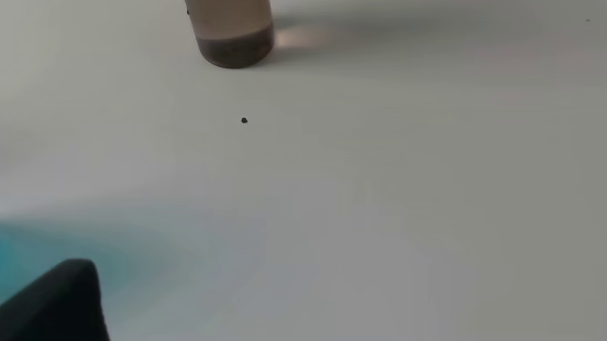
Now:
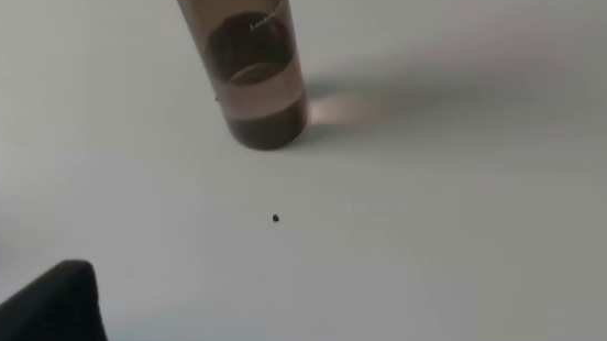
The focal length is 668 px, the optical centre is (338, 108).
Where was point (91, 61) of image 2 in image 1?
[70, 2]
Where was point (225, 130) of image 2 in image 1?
[197, 51]
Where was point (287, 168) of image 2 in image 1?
[255, 83]
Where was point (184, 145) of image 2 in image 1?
[157, 66]
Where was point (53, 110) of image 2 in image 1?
[31, 41]
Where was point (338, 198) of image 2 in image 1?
[302, 105]
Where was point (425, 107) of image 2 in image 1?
[383, 33]
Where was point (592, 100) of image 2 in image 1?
[534, 25]
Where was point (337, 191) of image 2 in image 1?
[301, 100]
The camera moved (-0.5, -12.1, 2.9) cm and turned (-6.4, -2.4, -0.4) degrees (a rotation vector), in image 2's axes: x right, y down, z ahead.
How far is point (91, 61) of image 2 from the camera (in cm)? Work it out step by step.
Same point in image 1: (70, 2)
Lens distortion: small
Corrected for the turn = (70, 2) rotated by (6.4, 2.4, 0.4) degrees = (97, -76)
Parallax in y = -76 - 61 = -137 px
Pixels from centre = -76 - 108 = -184 px
Depth = (focal length * move down - pixels from centre * move ahead) / parallax = (668 * (-12.1) - (-184) * 2.9) / (-137) = (-8082.8 - (-533.6)) / (-137) = -7549.2 / (-137) = 55.1 cm
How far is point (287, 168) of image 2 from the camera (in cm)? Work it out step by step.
Same point in image 1: (255, 83)
Lens distortion: small
Corrected for the turn = (255, 83) rotated by (6.4, 2.4, 0.4) degrees = (283, 7)
Parallax in y = 7 - 168 = -161 px
Pixels from centre = 7 - 108 = -101 px
Depth = (focal length * move down - pixels from centre * move ahead) / parallax = (668 * (-12.1) - (-101) * 2.9) / (-161) = (-8082.8 - (-292.9)) / (-161) = -7789.9 / (-161) = 48.4 cm
